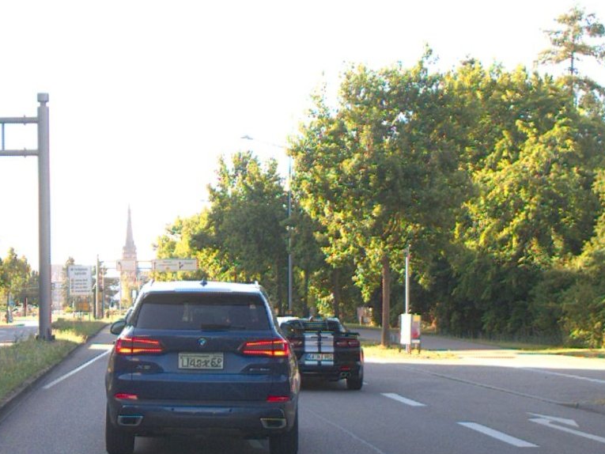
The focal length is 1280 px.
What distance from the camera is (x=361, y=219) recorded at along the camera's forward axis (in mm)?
42333

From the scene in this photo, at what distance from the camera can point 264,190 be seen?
7458cm

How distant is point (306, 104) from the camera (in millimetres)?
44031

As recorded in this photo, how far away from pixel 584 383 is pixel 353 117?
1866 centimetres

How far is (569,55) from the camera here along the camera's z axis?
72.1 m

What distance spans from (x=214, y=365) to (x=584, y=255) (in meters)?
41.8

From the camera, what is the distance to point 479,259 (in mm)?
55969

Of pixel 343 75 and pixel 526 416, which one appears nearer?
pixel 526 416

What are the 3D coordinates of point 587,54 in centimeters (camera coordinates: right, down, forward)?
(1549, -894, 7293)

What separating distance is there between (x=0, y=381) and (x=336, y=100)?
25.8m

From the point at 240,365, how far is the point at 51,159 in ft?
98.6

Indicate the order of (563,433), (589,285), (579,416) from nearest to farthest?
(563,433)
(579,416)
(589,285)

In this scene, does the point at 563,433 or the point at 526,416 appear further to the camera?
the point at 526,416

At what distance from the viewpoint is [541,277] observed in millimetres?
55569

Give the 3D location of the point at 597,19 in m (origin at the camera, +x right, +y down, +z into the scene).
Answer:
(15.78, -10.61, 71.90)

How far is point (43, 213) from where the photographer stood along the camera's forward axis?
40.4m

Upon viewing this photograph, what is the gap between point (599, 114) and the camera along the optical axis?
63.1 meters

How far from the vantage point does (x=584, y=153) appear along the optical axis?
59.3 meters

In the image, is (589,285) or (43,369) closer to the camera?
(43,369)

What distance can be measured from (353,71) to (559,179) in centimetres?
1316

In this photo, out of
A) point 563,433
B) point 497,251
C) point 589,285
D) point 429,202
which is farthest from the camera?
point 497,251

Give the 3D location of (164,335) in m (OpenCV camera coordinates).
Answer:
(-1.27, 0.96, 11.76)

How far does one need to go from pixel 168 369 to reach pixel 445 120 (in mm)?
33259
